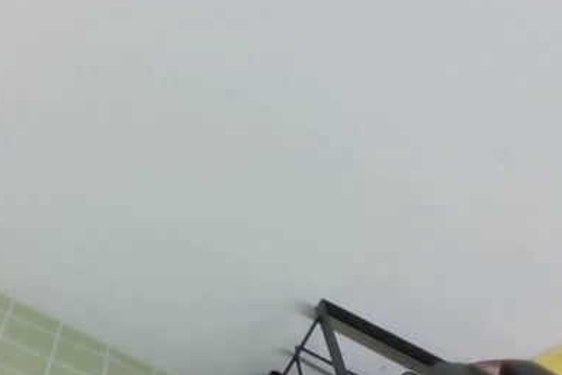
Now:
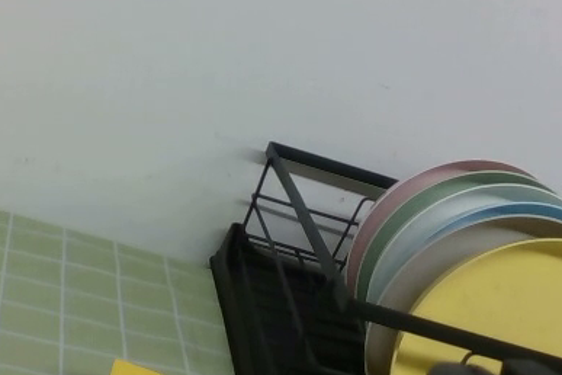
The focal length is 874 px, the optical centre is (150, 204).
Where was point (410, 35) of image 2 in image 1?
[474, 224]
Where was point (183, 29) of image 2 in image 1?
[256, 180]
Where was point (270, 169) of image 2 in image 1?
[318, 325]
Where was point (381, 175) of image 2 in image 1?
[427, 352]
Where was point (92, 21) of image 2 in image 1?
[172, 158]
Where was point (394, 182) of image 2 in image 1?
[438, 361]
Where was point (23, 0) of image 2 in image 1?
[112, 129]
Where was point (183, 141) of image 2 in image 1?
[238, 284]
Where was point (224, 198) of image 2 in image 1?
[268, 344]
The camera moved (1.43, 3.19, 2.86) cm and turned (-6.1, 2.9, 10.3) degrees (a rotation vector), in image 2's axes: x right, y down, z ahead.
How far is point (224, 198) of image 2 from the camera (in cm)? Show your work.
Match in image 1: (268, 344)
Lens distortion: small
Without the rotation = (268, 344) rotated by (6.1, -2.9, -10.3) degrees = (237, 231)
Shift in y = 231 - 198 = 33 px
Pixels from centre = 231 - 204 = 27 px
Depth = (focal length * move down - pixels from centre * move ahead) / shift = (874 * 3.19 - 27 * 2.86) / 33 = (2788.06 - 77.22) / 33 = 2710.84 / 33 = 82.1 cm
